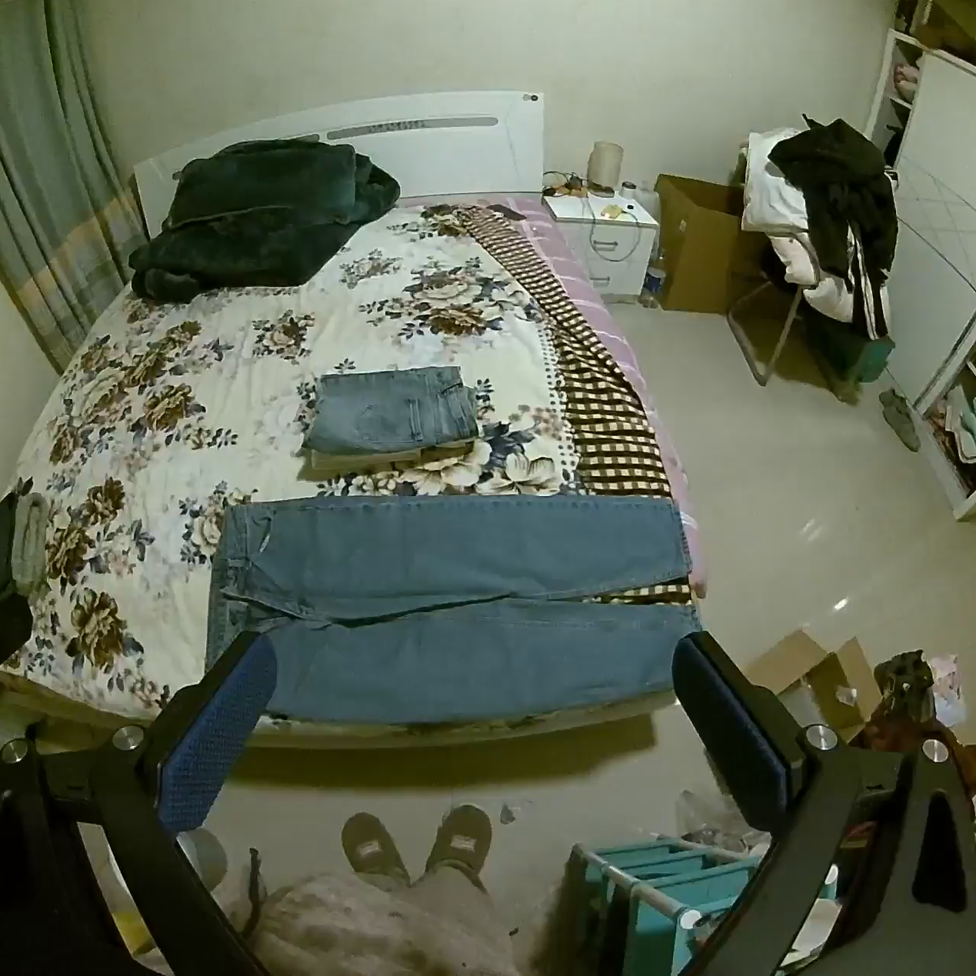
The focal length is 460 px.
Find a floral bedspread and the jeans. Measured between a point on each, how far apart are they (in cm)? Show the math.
Floral bedspread: pixel (180, 415), depth ≈ 92.3 cm
Jeans: pixel (411, 408), depth ≈ 96.0 cm
Gap across the image ≈ 56.4 cm
Depth gap = 96.0 - 92.3 = 3.7 cm
Total distance = sqrt(gap across the image^2 + depth gap^2) = sqrt(56.4^2 + 3.7^2) = 56.5 cm
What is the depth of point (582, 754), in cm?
115.4
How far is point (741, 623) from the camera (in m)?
1.26
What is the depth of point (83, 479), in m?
0.81
